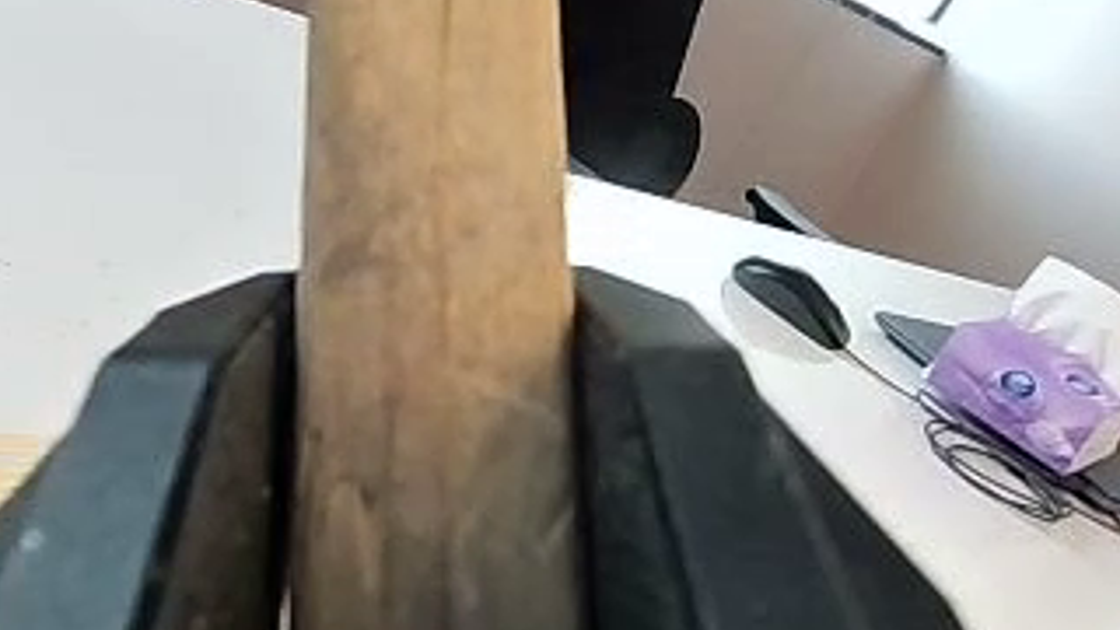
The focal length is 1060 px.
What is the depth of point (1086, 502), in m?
0.76
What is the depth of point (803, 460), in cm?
6.9
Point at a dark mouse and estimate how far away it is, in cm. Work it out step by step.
Location: (785, 288)
Opposite edges: (748, 260), (847, 338)
Span in pixels = √((847 - 748)² + (338 - 260)²) = 126 px
Actual span ≈ 9.4 cm
Depth = focal length × actual span / span in pixels = 1060 × 9.4 / 126 = 79.1 cm
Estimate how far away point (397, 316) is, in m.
0.09
